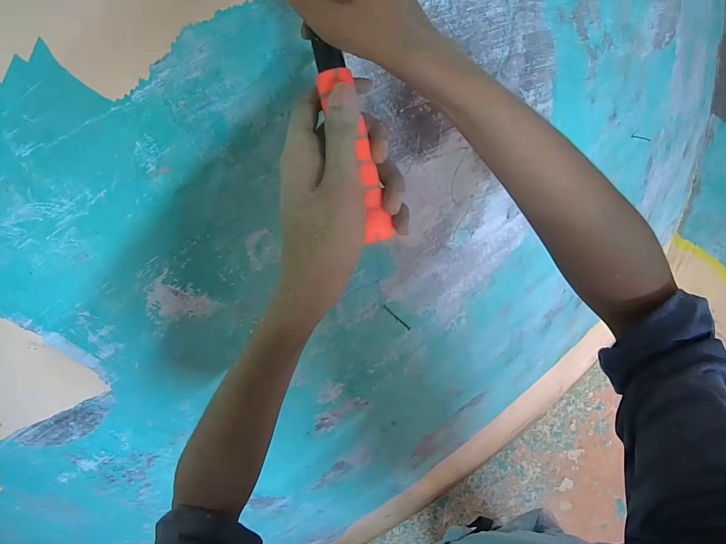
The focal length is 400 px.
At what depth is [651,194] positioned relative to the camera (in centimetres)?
107.0

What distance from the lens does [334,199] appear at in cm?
21.8

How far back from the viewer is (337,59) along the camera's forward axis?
0.225 metres

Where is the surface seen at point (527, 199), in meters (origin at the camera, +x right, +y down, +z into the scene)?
(0.107, -0.047, 0.242)

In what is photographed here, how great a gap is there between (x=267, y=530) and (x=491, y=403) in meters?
0.839

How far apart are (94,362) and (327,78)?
388 mm

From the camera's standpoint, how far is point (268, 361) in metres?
0.251

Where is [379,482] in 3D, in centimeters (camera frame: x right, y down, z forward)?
(4.8, 67.0, 114.4)

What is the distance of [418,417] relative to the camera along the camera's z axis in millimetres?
944

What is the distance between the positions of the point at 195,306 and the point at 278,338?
0.698ft

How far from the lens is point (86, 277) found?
1.030 feet

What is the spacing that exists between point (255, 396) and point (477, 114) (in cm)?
23.0

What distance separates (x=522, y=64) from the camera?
45.5cm

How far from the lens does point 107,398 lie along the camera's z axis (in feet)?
1.340

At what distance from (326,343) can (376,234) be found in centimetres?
36.5

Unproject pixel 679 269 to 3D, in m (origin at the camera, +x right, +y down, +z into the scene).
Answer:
(1.802, 0.013, 1.757)

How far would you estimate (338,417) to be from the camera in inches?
28.71
